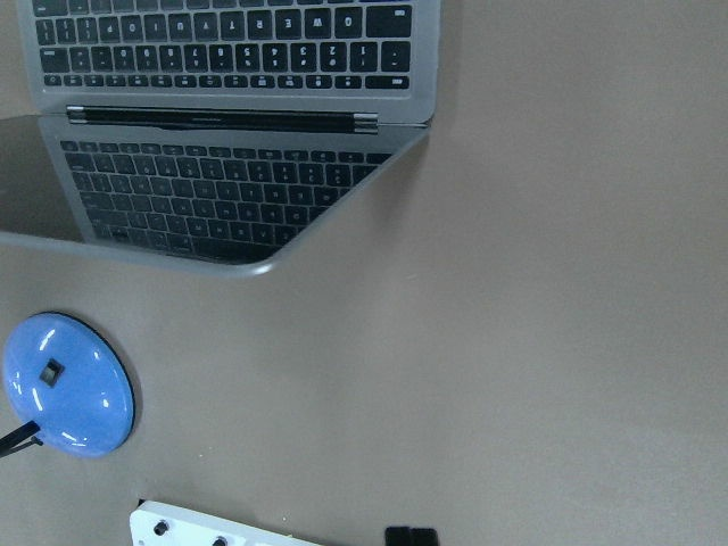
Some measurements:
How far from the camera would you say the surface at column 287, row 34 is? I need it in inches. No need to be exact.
12 in
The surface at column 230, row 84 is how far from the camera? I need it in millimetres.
336 mm
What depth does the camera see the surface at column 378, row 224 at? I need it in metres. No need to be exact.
0.34 m
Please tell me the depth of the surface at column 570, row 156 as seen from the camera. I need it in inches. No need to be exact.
11 in
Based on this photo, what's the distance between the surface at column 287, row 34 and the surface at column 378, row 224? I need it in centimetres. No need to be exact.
13 cm
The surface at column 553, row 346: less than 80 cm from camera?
yes
